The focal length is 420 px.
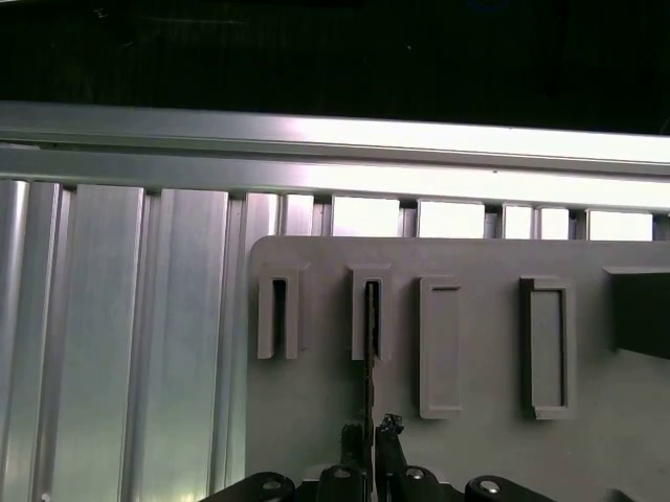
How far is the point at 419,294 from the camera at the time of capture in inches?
6.85

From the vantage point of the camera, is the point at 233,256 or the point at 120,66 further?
the point at 120,66

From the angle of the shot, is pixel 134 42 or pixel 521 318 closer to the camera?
pixel 521 318

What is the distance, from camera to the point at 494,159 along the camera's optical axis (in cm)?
19.2

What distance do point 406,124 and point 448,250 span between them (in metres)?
0.06

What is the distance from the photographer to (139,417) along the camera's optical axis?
18.5 cm

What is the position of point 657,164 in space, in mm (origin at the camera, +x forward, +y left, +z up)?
(192, -152, 43)

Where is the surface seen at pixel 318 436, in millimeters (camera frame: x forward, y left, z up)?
(181, 6, -79)

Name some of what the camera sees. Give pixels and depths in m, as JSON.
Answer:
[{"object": "gray holder plate", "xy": [471, 355], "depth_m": 0.182}, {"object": "narrow slotted bracket", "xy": [357, 313], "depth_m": 0.161}]

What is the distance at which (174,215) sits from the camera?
188mm

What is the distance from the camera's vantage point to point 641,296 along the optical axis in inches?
6.51

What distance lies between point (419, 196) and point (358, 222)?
0.101 feet

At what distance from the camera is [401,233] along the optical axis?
191 millimetres

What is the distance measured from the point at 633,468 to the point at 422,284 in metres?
0.13

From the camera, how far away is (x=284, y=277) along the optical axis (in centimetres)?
16.0

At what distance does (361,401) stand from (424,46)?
3.253 feet

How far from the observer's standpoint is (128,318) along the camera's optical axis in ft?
0.61

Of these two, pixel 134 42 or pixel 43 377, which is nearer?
pixel 43 377
